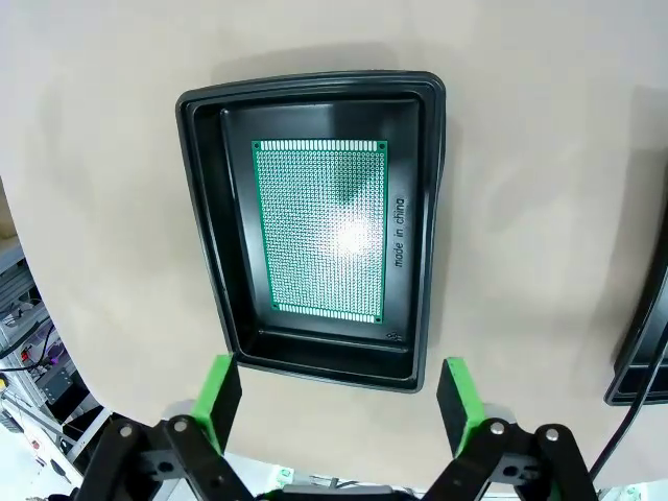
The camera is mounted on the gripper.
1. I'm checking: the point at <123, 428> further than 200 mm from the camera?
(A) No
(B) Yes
A
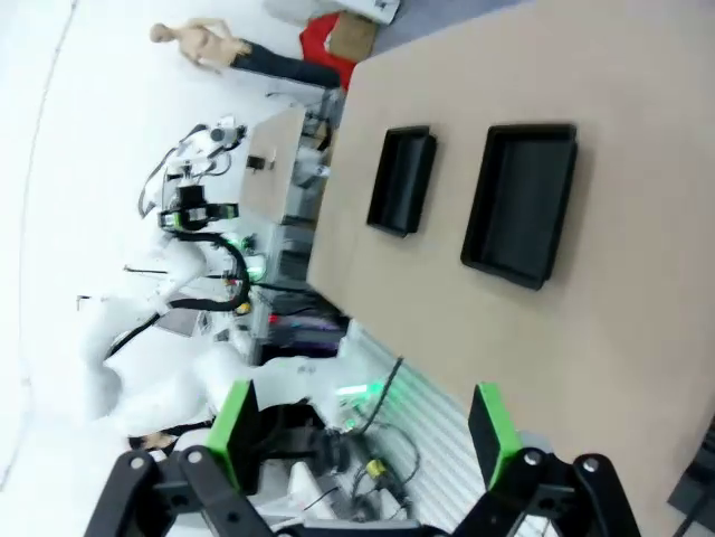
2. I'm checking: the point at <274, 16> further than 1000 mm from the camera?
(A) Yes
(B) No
A
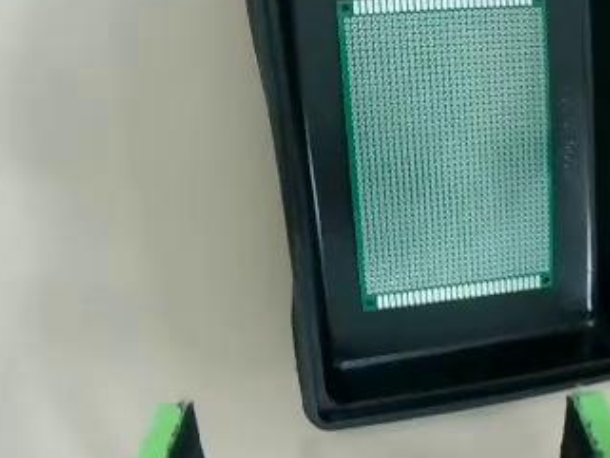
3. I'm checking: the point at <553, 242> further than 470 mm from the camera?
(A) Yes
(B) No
B
